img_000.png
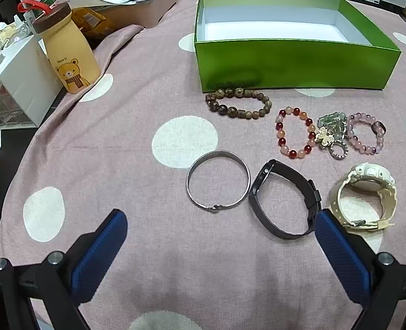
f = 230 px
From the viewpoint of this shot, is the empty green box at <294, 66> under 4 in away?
no

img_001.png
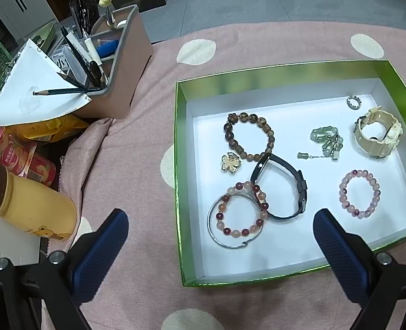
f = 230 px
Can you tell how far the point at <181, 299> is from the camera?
about 8.6 in

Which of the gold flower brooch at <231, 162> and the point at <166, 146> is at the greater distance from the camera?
the point at <166, 146>

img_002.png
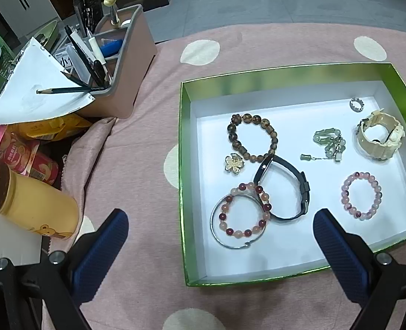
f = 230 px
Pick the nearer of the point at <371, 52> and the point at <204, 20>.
the point at <371, 52>

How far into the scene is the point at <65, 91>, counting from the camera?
about 9.6 in

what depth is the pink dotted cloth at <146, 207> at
about 10.6 in

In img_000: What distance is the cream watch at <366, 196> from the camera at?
about 7.2 in

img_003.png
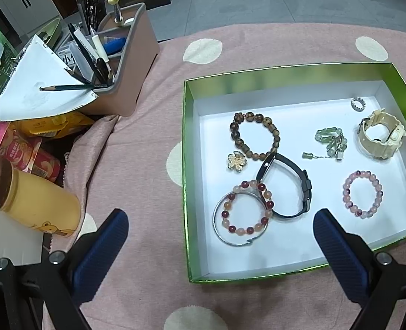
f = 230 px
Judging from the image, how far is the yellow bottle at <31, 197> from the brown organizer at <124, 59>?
about 8.7 in

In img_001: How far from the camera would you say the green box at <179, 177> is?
about 7.9 in

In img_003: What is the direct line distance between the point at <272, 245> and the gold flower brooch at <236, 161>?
about 4.0 in

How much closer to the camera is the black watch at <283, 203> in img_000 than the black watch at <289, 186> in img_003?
1.9 in

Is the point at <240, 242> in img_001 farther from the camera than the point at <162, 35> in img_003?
no

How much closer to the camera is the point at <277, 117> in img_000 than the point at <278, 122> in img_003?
1.4 in

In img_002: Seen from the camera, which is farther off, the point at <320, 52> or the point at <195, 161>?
the point at <320, 52>

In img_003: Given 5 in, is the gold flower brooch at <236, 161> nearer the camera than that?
no

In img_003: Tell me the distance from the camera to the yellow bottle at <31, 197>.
about 8.1 in

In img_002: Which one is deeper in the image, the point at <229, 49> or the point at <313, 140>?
the point at <229, 49>

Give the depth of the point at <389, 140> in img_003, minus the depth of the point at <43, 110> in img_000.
-3.9 in

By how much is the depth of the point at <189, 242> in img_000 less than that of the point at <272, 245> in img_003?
1.3 in

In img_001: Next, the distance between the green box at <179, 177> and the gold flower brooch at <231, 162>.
about 3.0 in

